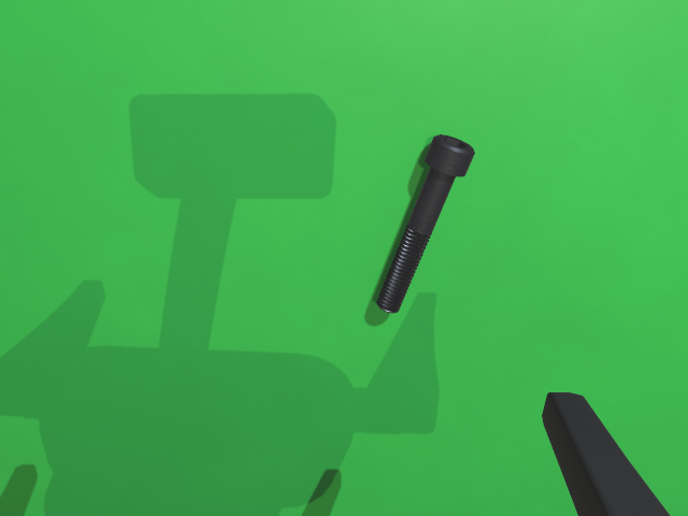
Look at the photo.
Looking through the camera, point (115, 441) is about 23.6 centimeters away.
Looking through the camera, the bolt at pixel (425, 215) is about 17.6 centimeters away.
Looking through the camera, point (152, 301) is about 20.5 centimeters away.
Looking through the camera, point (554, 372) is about 21.2 centimeters away.
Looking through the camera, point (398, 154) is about 17.8 centimeters away.
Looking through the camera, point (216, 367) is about 21.7 centimeters away.
